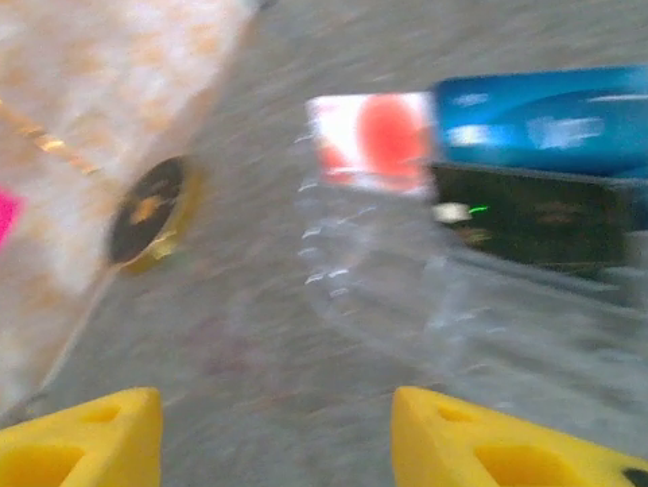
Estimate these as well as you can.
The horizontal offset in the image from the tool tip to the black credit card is 11 cm to the right.
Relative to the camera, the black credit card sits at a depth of 22 cm.
